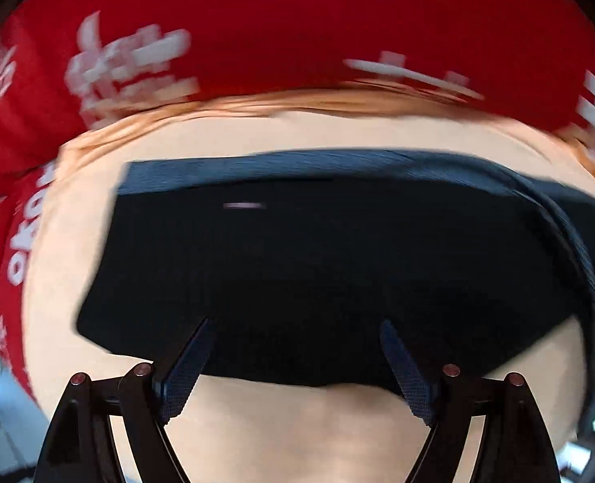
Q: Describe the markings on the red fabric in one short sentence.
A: It has white lettering and shapes on it.
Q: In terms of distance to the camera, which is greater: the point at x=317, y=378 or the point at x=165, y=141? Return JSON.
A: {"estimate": "point at x=165, y=141"}
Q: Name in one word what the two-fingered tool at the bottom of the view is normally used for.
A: Gripping
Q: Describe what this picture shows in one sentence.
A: Two gripper fingers reach toward a dark garment with a blue-grey band, lying on a cream cloth surrounded by red fabric with white markings.
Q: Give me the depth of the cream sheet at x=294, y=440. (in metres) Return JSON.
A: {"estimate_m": 0.150}
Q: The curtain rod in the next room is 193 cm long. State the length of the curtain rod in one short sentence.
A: The curtain rod is 193 cm long.
